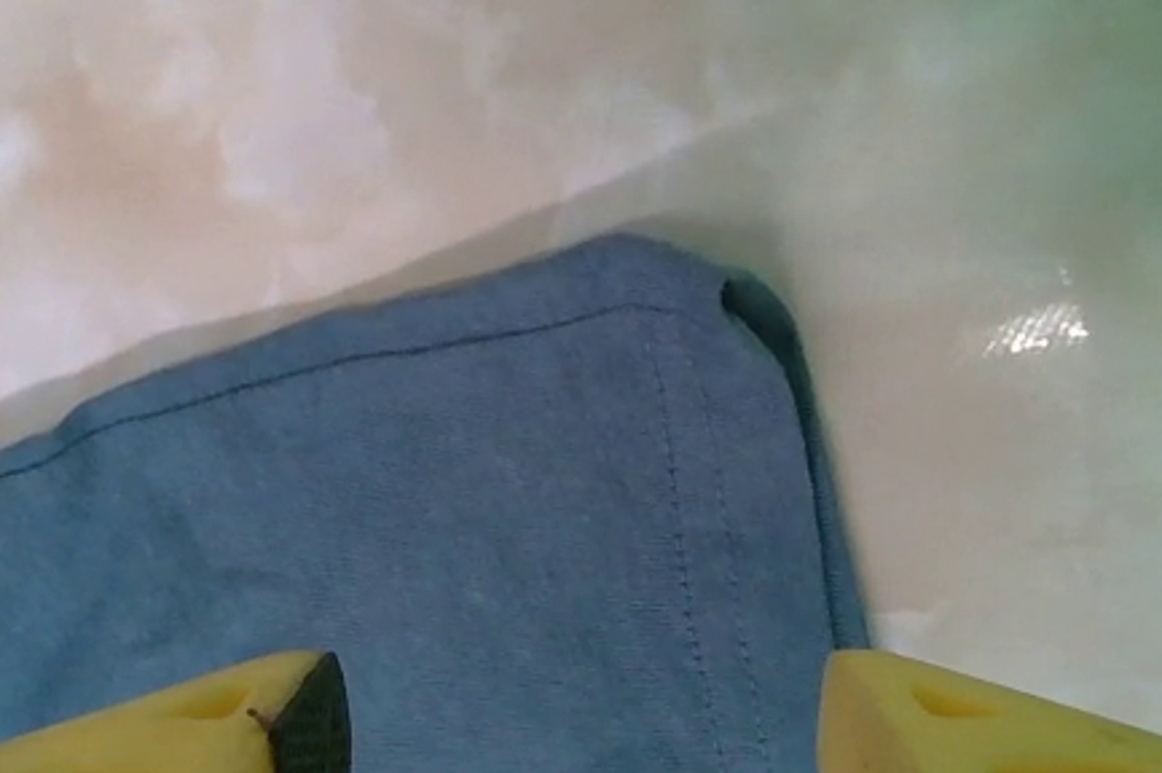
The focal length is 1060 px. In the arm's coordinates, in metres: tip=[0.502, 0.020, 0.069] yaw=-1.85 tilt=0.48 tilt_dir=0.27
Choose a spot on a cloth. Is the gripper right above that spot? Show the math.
Cloth: at (530, 489)
Where the gripper would land: (685, 537)
Offset right in the picture ~ -0.023 m
Offset up in the picture ~ 0.006 m
Picture right, in the arm's axes = (cos(yaw), sin(yaw)) = (cos(-1.85), sin(-1.85)) = (-0.276, -0.961)
Picture up, in the arm's axes = (-sin(yaw), cos(yaw)) = (0.961, -0.276)
Move = offset right * picture right + offset up * picture up = -0.023 * (-0.276, -0.961) + 0.006 * (0.961, -0.276) = (0.012, 0.020) m
Goal = tip + move = (0.502, 0.020) + (0.012, 0.020) = (0.514, 0.040) m
Distance to move = sqrt(0.012**2 + 0.020**2) = 0.023 m
Lined up (within 0.02 m)? 0.023 >= 0.02, so no
